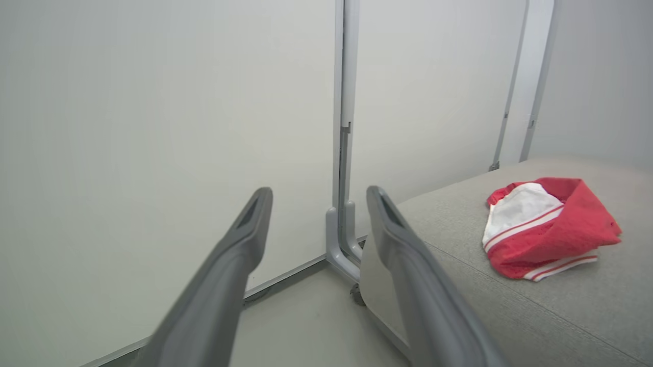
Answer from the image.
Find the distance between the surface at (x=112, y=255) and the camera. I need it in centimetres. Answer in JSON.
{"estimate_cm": 46.1}

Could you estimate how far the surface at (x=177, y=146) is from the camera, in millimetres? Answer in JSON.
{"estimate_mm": 483}

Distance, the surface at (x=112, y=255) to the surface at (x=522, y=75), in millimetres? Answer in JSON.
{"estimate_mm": 1722}

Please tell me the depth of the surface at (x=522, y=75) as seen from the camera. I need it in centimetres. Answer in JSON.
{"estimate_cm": 122.1}

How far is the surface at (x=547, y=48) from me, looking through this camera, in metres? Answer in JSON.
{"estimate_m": 1.107}

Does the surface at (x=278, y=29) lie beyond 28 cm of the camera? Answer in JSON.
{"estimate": true}

